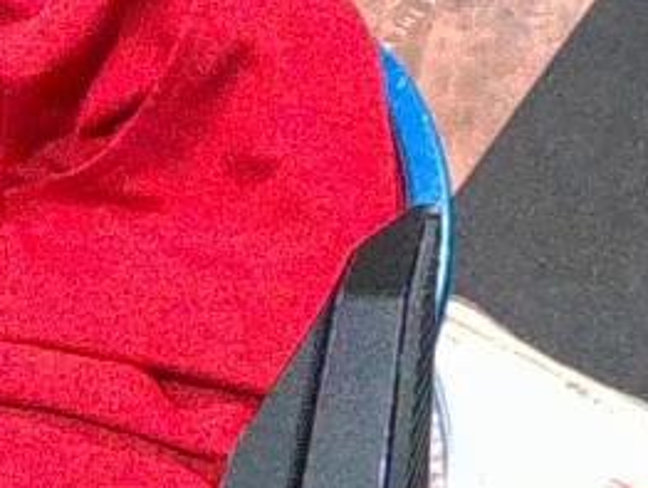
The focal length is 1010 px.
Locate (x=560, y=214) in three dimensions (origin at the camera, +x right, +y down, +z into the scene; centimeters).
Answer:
(22.6, -2.7, 94.6)

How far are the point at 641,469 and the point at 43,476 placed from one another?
1.312ft

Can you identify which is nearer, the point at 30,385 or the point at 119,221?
the point at 30,385

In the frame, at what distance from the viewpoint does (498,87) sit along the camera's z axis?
3.400ft

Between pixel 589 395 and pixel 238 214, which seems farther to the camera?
pixel 589 395

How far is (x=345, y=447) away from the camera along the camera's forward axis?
3.03 inches

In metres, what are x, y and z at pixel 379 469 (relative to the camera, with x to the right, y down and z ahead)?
(0.004, 0.016, 0.075)

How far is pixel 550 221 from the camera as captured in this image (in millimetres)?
944

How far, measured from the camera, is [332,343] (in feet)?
0.280

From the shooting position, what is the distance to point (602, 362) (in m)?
0.864

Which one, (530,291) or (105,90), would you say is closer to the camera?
(105,90)

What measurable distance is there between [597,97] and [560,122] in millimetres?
52

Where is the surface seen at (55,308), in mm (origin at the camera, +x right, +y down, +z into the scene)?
(-81, 19, 331)

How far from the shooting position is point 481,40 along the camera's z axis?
107.3 centimetres

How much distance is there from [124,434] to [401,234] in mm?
219

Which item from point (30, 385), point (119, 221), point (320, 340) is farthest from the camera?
point (119, 221)

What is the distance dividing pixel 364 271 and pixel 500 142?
928mm

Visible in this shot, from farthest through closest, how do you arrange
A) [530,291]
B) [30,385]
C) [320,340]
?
[530,291] > [30,385] > [320,340]

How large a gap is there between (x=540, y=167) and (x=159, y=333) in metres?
0.716

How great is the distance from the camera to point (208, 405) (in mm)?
312

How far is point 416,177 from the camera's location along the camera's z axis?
0.333 m

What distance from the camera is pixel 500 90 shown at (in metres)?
1.034

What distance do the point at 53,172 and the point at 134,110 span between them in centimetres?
3.6
